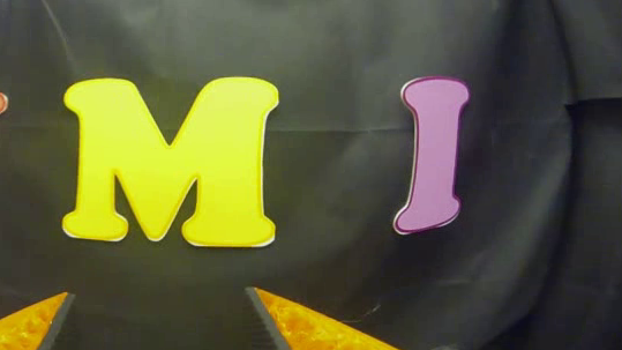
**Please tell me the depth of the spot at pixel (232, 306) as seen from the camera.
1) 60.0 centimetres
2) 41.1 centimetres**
1

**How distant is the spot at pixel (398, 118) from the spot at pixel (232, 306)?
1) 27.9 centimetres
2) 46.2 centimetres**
2

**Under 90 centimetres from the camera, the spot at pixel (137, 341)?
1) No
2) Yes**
2

